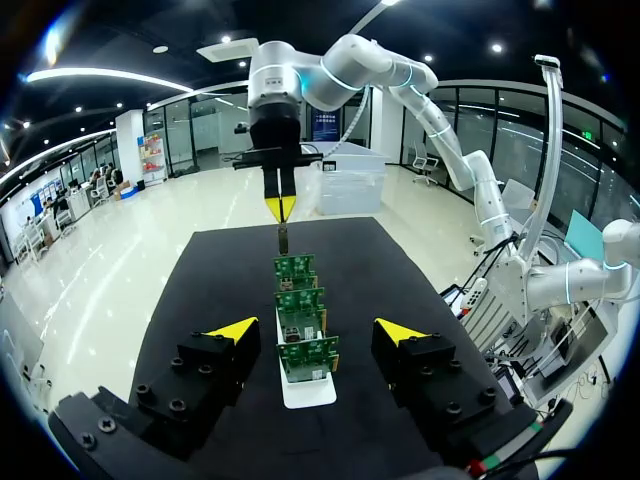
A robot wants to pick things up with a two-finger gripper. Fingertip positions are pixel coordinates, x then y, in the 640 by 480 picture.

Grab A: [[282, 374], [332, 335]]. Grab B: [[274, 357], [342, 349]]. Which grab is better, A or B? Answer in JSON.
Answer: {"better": "B", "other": "slips"}

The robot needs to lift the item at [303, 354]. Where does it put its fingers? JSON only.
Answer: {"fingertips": [[270, 356], [346, 350]]}

